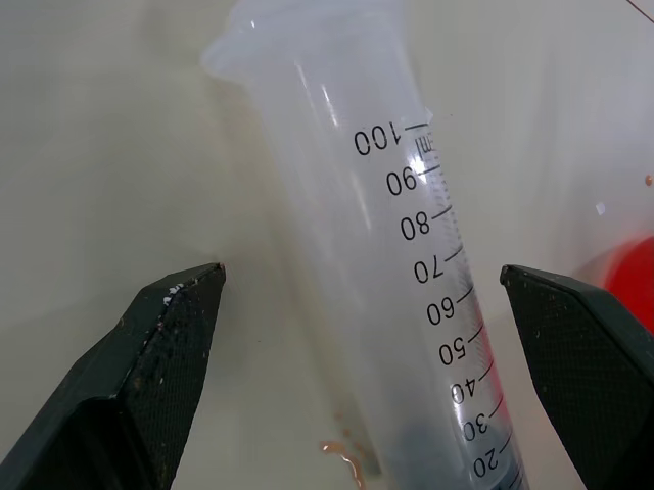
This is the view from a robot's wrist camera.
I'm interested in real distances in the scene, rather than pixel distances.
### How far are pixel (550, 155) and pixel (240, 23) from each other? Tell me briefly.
approx 12.5 cm

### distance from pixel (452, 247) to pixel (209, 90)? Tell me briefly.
Close to 6.9 cm.

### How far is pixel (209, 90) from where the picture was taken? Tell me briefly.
9.8 cm or so.

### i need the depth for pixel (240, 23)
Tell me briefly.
Roughly 9.1 cm.

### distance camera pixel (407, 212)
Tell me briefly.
Roughly 8.8 cm from the viewpoint.

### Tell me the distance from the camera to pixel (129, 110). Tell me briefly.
That's 9.2 cm.

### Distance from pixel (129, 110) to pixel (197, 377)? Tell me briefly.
My estimate is 6.2 cm.

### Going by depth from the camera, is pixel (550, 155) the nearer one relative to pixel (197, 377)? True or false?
false

